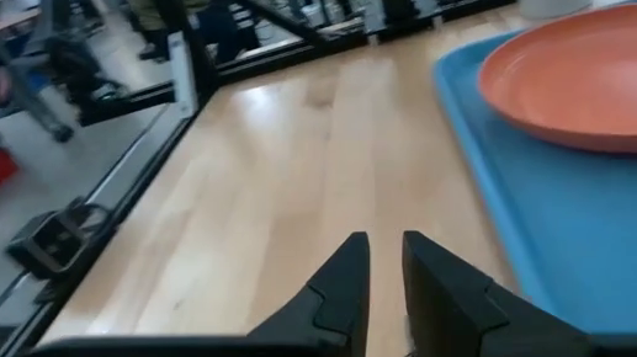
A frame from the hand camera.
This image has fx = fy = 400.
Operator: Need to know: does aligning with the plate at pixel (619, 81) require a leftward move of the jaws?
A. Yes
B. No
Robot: B
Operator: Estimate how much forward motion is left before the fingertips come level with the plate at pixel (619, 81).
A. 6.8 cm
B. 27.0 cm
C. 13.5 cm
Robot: B
